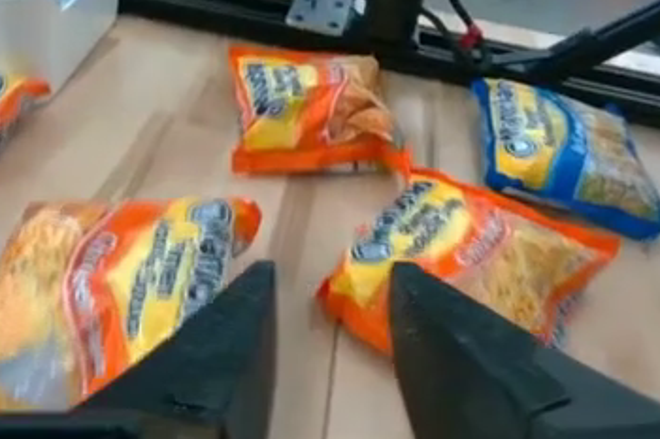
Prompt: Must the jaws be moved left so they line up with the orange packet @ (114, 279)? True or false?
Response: True

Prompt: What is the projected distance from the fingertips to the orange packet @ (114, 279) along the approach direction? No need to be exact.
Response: 11 cm

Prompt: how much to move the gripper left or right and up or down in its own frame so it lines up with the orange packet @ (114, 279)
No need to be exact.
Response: 7 cm to the left; 6 cm down

